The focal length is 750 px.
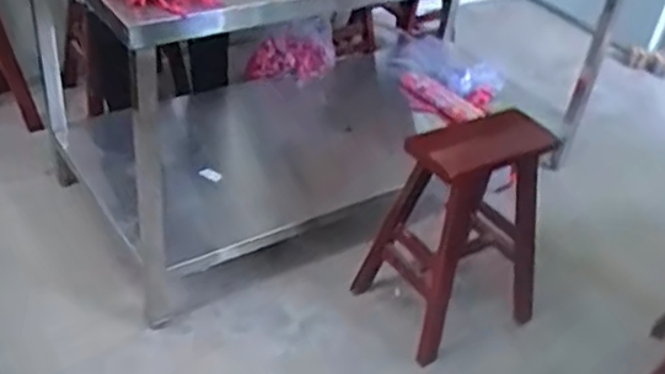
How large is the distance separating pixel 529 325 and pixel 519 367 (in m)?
0.149

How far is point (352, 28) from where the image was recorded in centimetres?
272.0

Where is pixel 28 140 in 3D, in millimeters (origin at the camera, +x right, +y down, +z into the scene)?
(-871, -132, 2160)

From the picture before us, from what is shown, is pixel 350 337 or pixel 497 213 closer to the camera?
pixel 350 337

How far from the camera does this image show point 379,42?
9.286ft

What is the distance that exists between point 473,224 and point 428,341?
0.342m

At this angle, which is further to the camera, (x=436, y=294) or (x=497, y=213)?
(x=497, y=213)

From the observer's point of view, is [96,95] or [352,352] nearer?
[352,352]

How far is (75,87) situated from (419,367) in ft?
5.442

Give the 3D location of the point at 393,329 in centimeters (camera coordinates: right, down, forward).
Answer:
(15.2, 35.1, 184.3)

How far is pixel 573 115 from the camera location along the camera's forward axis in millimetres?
2423

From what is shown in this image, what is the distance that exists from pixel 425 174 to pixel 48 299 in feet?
3.031

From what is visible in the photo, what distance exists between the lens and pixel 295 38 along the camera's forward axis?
2421 millimetres

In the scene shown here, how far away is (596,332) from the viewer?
1826mm

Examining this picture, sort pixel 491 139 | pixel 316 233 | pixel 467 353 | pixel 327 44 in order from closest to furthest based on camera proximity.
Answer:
pixel 491 139, pixel 467 353, pixel 316 233, pixel 327 44

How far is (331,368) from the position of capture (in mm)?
1739

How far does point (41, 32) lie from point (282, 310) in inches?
52.07

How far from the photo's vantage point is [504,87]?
98.23 inches

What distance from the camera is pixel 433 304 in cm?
180.1

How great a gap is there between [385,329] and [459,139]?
1.714 feet

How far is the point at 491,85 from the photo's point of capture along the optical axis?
246.7 centimetres

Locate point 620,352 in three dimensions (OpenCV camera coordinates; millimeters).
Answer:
(688, 395, 1773)

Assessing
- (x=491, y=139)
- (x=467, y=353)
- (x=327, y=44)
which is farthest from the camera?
(x=327, y=44)
